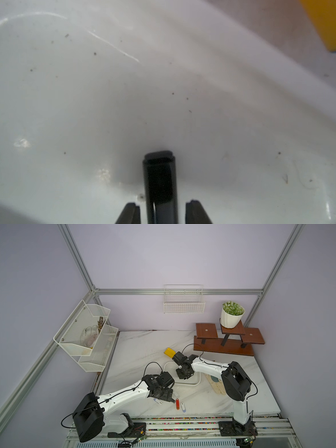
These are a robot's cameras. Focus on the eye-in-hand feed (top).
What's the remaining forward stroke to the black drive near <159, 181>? 0.4 in
